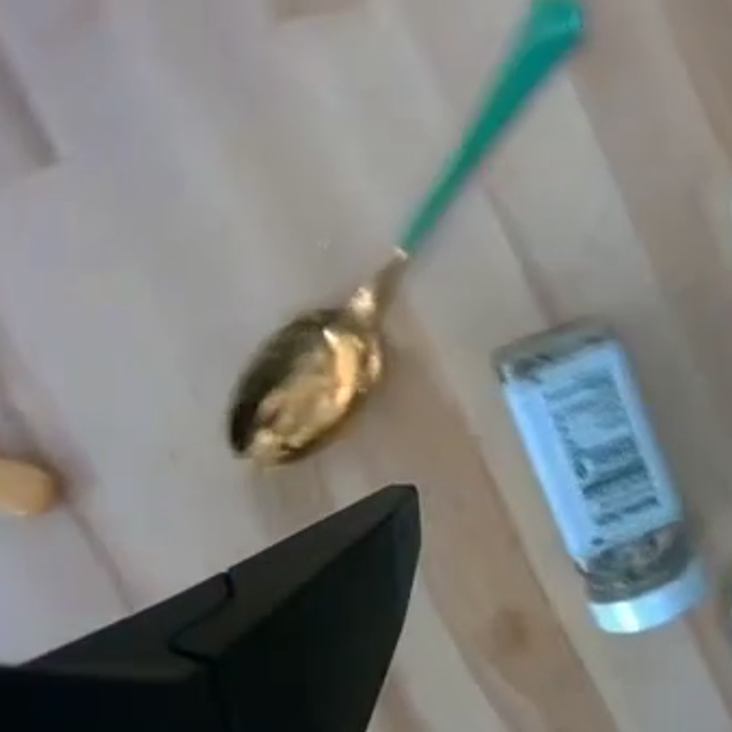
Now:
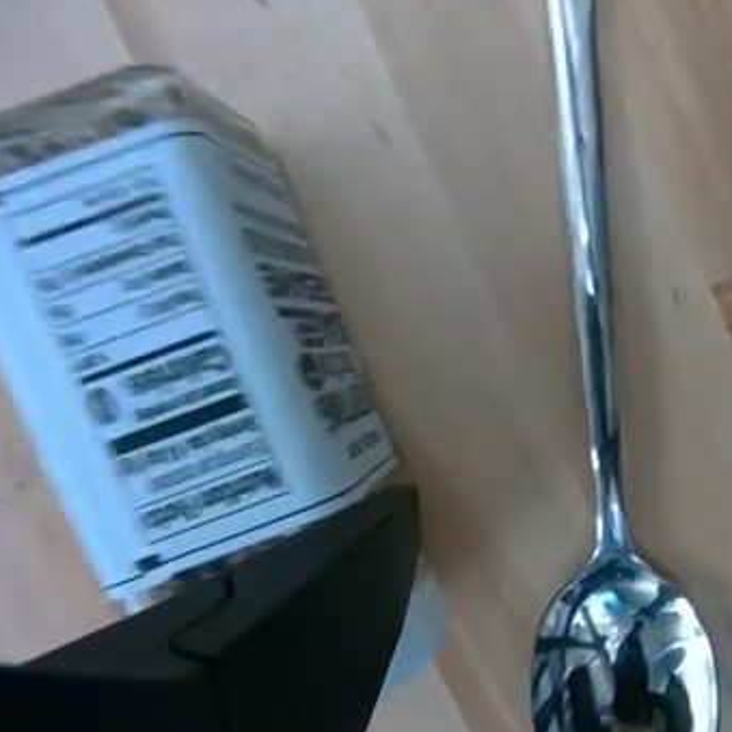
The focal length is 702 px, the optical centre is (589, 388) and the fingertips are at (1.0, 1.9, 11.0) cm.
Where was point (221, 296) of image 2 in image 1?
[632, 418]
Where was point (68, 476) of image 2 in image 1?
[559, 503]
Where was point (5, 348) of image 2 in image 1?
[534, 446]
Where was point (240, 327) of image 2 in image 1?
[639, 430]
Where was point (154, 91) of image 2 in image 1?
[601, 326]
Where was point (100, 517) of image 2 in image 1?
[574, 521]
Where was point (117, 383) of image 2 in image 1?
[587, 460]
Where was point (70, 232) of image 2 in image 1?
[570, 393]
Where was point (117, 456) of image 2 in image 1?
[585, 493]
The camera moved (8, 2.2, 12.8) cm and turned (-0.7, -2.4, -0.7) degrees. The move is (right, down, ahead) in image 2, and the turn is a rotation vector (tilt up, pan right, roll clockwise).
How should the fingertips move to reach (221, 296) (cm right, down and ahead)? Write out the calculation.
In image 1: (632, 418)
Lens distortion: small
Without the rotation = (632, 418) rotated by (0.7, 2.4, 0.7) degrees = (661, 410)
Parallax in x = 661 − 221 = 440 px
Pixels from centre = 661 − 589 = 72 px
Depth = (focal length × move right − pixels from centre × move ahead) / parallax = (702 × 8 − 72 × 12.8) / 440 = (5616 − 921.6) / 440 = 4694.4 / 440 = 10.7 cm
Right of the camera = (x − centre x) × depth / focal length = (221 − 589) × 10.7 / 702 = -5.6 cm
Down from the camera = (y − centre y) × depth / focal length = (296 − 388) × 10.7 / 702 = -1.4 cm
From the fingertips = (right, down, depth) − fingertips = (-5.6, -1.4, 10.7) − (1.0, 1.9, 11.0) = (-6.6, -3.3, -0.3) cm
Between the fingers? no
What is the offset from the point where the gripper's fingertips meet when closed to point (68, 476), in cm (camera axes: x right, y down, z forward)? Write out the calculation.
In image 1: (559, 503)
Lens distortion: small
Without the rotation = (559, 503) rotated by (0.7, 2.4, 0.7) degrees = (587, 494)
Parallax in x = 587 − 68 = 519 px
Pixels from centre = 587 − 589 = -2 px
Depth = (focal length × move right − pixels from centre × move ahead) / parallax = (702 × 8 − (-2) × 12.8) / 519 = (5616 − (-25.6)) / 519 = 5641.6 / 519 = 10.9 cm
Right of the camera = (x − centre x) × depth / focal length = (68 − 589) × 10.9 / 702 = -8.1 cm
Down from the camera = (y − centre y) × depth / focal length = (476 − 388) × 10.9 / 702 = 1.4 cm
From the fingertips = (right, down, depth) − fingertips = (-8.1, 1.4, 10.9) − (1.0, 1.9, 11.0) = (-9.1, -0.5, -0.1) cm
Between the fingers? no
